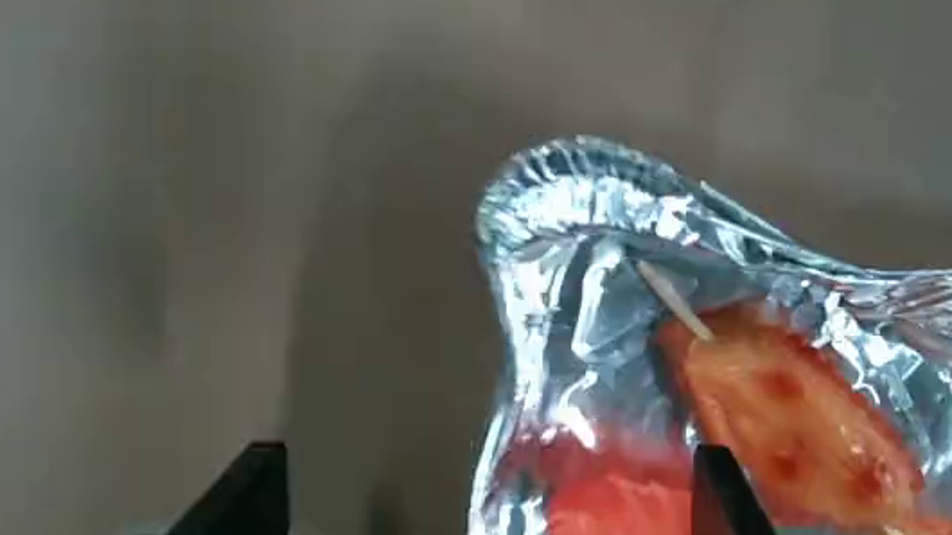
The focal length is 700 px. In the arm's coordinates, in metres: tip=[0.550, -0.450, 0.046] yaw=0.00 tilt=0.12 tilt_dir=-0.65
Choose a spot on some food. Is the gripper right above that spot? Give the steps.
Food: at (798, 419)
Going straight down, the gripper lands at: (494, 456)
Error right in the picture ~ 0.064 m
Error up in the picture ~ 0.011 m
Picture right, in the arm's axes = (cos(yaw), sin(yaw)) = (cos(0.00), sin(0.00)) = (1.000, 0.000)
Picture up, in the arm's axes = (-sin(yaw), cos(yaw)) = (0.000, 1.000)
Move = error right * picture right + error up * picture up = 0.064 * (1.000, 0.000) + 0.011 * (0.000, 1.000) = (0.064, 0.011) m
New position = tip + move = (0.550, -0.450) + (0.064, 0.011) = (0.614, -0.439) m
Distance to move = sqrt(0.064**2 + 0.011**2) = 0.065 m
Lined up (within 0.02 m)? 0.065 >= 0.02, so no
